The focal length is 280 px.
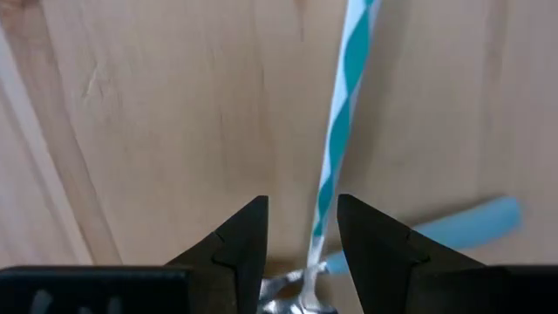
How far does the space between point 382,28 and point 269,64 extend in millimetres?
43

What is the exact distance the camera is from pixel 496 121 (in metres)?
0.115

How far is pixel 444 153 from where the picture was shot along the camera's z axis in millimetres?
117

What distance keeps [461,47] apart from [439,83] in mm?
15

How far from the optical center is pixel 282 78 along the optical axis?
0.345ft

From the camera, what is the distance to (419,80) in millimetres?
108

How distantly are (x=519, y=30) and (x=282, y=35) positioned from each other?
0.090 metres

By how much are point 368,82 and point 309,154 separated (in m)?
0.036

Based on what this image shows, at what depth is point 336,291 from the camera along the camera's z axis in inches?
5.26

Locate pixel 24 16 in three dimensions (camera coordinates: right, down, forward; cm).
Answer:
(-8.6, -4.8, 9.4)

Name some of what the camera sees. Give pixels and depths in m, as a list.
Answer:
- teal-and-white striped spoon (336, 149): 0.111 m

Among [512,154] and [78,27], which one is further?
[512,154]

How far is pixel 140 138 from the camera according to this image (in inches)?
4.25

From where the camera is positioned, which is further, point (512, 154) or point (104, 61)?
point (512, 154)

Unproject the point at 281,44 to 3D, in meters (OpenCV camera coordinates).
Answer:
(0.000, -0.041, 0.102)

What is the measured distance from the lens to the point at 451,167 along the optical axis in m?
0.119

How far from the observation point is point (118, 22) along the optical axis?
0.096m
